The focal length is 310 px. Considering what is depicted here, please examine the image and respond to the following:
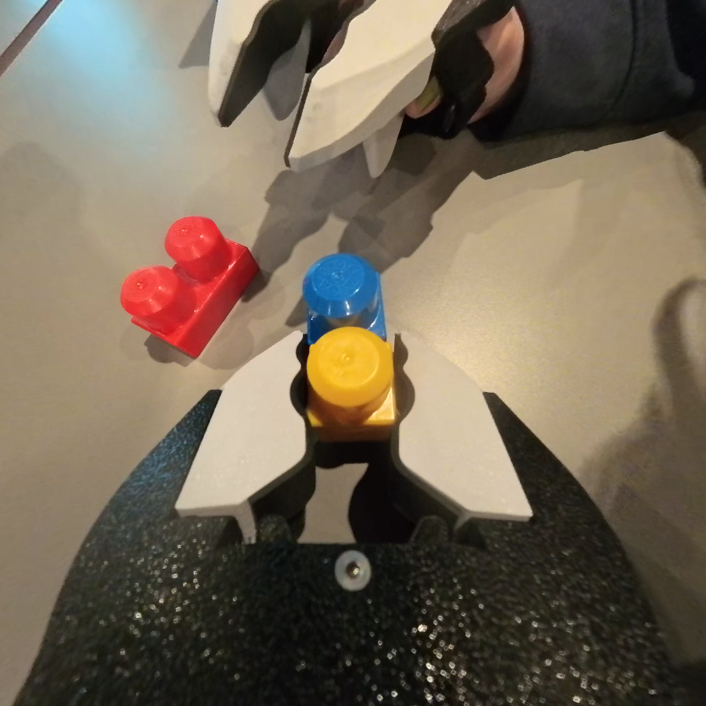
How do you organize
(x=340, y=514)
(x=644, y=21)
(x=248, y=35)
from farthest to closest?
(x=644, y=21), (x=340, y=514), (x=248, y=35)

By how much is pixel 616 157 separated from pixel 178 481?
10.91 inches

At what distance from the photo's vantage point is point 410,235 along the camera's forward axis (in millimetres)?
183

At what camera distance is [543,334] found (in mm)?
154

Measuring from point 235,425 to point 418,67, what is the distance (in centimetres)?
12.2

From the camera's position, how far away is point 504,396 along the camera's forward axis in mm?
145

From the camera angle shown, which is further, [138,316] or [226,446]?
[138,316]

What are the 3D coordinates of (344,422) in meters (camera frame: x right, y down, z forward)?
(-0.003, 0.024, 0.105)

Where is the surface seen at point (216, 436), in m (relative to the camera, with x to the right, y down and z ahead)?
(-0.035, 0.021, 0.077)

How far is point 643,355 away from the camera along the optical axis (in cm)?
14.7

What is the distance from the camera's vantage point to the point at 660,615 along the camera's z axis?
0.366ft

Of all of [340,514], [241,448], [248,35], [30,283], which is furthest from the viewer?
[30,283]

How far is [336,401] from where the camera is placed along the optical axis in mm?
91

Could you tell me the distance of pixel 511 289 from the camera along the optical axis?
0.17 meters

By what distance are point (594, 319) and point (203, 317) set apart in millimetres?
197

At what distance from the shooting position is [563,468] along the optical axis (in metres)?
0.07

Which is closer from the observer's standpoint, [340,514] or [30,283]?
[340,514]

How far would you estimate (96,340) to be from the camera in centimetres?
17.3

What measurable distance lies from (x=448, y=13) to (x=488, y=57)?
4.3cm

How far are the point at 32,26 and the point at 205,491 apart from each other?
532mm

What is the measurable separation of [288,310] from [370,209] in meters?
0.08

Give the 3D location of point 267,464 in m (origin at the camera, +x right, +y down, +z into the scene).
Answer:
(-0.020, 0.026, 0.071)

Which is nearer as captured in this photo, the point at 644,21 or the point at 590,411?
the point at 590,411
